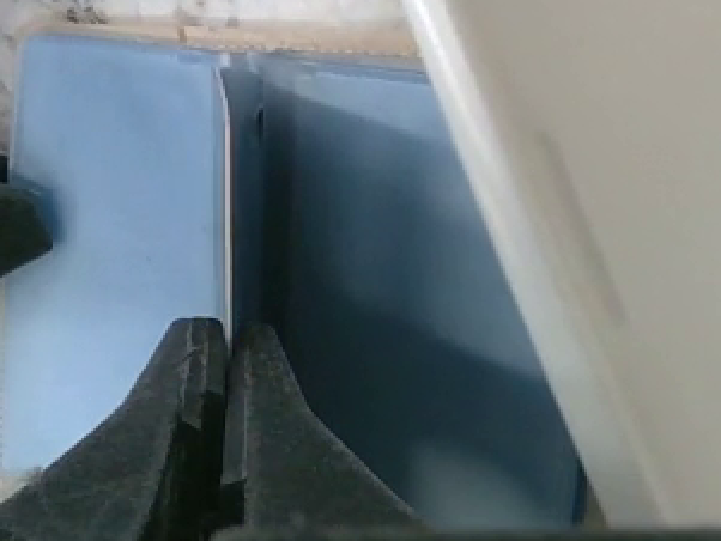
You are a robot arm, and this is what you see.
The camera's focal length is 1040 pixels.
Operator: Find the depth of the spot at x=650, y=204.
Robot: The spot at x=650, y=204 sits about 11.7 cm away.
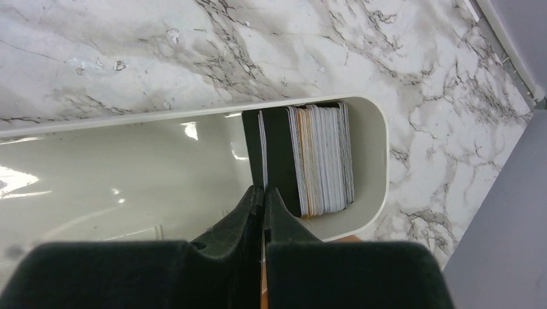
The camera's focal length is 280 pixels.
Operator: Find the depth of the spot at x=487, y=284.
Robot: The spot at x=487, y=284 sits about 37.0 cm away.
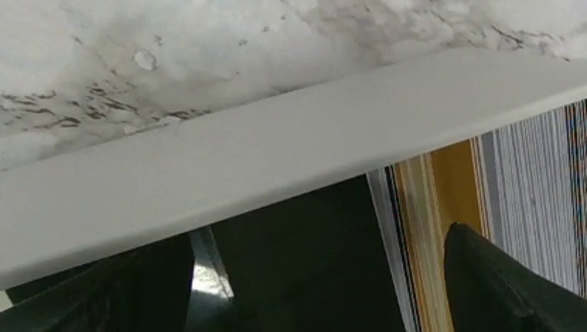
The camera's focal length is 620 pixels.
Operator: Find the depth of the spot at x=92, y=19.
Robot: The spot at x=92, y=19 sits about 16.5 cm away.
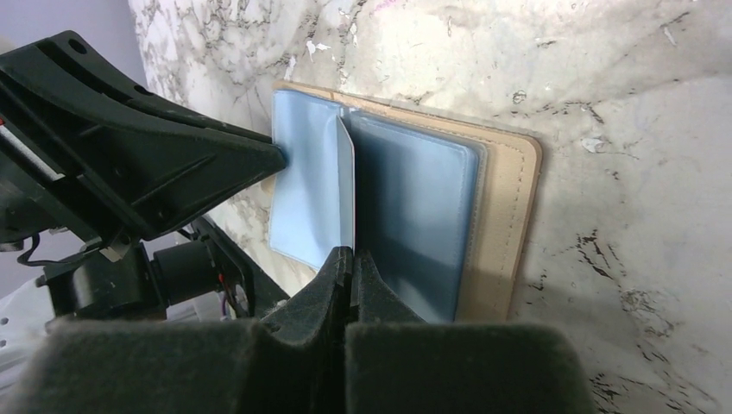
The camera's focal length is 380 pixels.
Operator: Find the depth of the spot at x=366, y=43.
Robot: The spot at x=366, y=43 sits about 14.6 cm away.
